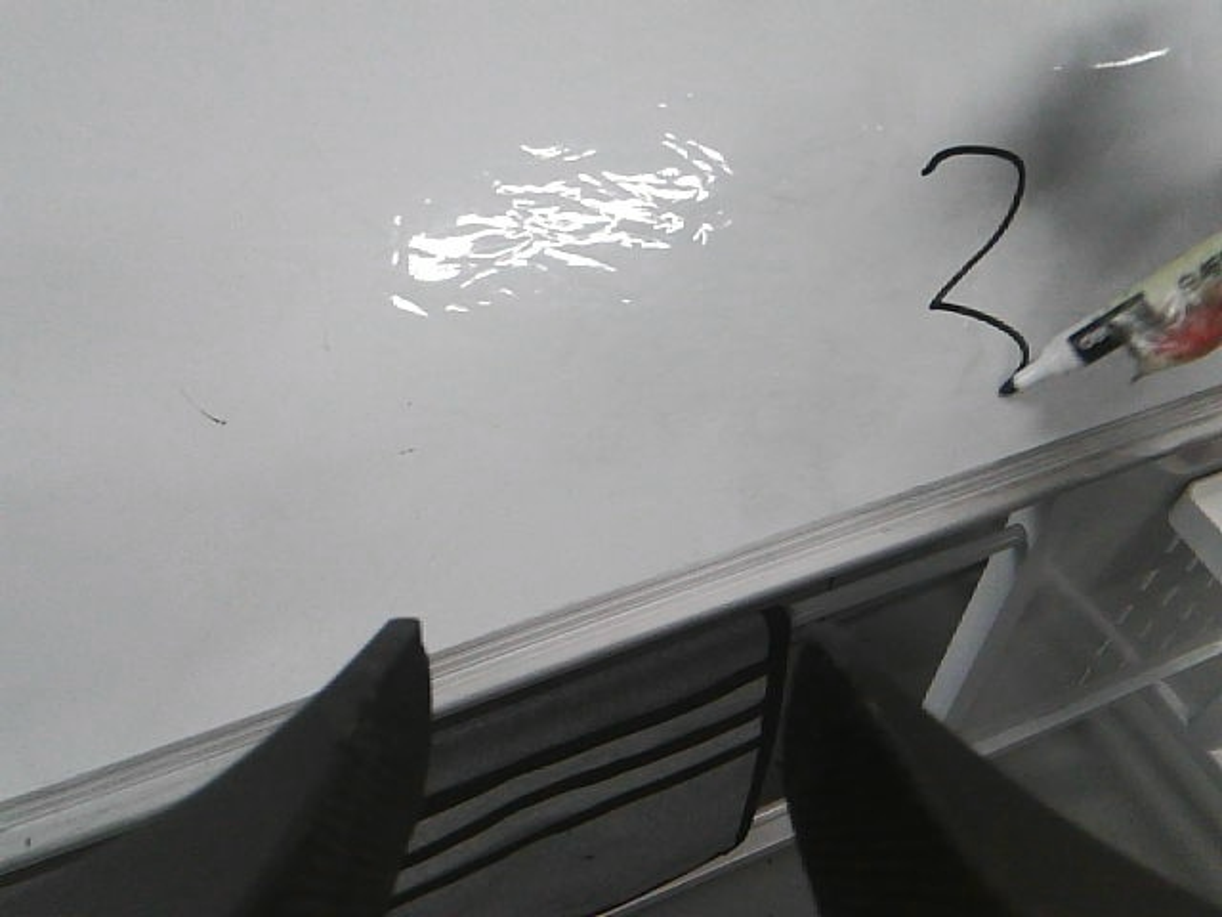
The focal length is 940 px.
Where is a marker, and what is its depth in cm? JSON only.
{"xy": [1169, 316], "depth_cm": 29.9}
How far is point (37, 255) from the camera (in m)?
0.26
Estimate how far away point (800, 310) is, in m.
0.32
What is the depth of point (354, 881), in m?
0.09
